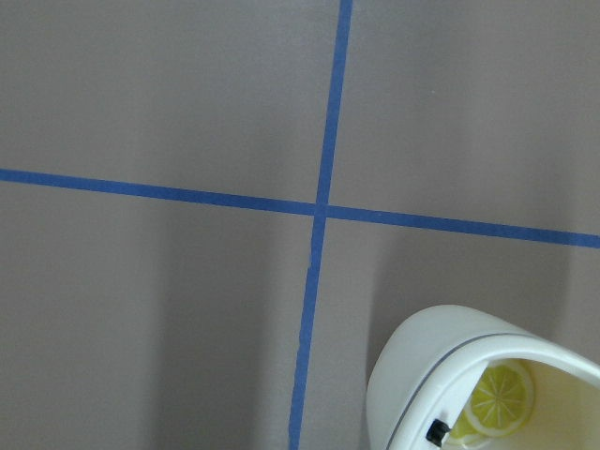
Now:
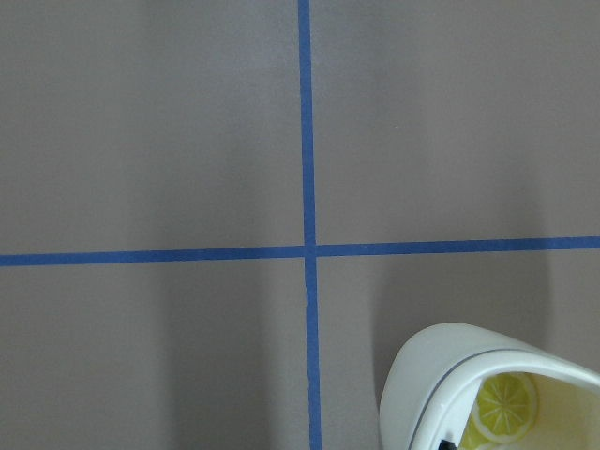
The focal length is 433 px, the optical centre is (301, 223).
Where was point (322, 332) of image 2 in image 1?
[321, 296]
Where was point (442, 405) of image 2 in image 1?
[439, 384]
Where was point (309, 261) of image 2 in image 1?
[319, 220]
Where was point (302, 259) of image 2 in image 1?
[311, 217]
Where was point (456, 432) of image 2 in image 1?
[450, 414]
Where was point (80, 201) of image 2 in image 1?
[89, 124]
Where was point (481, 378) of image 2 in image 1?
[486, 361]
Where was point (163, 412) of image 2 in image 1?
[147, 352]
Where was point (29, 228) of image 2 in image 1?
[34, 145]
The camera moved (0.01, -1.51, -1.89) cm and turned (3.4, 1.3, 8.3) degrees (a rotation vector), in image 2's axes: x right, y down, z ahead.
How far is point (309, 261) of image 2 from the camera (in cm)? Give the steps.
Match in image 1: (319, 220)
Lens distortion: small
Without the rotation = (319, 220) rotated by (-3.4, -1.3, -8.3) degrees = (310, 244)
Shift in y = 244 - 261 = -17 px
Pixels from centre = 244 - 223 = 21 px
Depth = (focal length * move down - pixels from centre * move ahead) / shift = (433 * (-1.51) - 21 * (-1.89)) / (-17) = (-653.83 - (-39.69)) / (-17) = -614.14 / (-17) = 36.1 cm
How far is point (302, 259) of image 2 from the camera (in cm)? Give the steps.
Match in image 1: (311, 217)
Lens distortion: small
Without the rotation = (311, 217) rotated by (-3.4, -1.3, -8.3) degrees = (302, 242)
Shift in y = 242 - 259 = -17 px
Pixels from centre = 242 - 223 = 19 px
Depth = (focal length * move down - pixels from centre * move ahead) / shift = (433 * (-1.51) - 19 * (-1.89)) / (-17) = (-653.83 - (-35.91)) / (-17) = -617.92 / (-17) = 36.3 cm
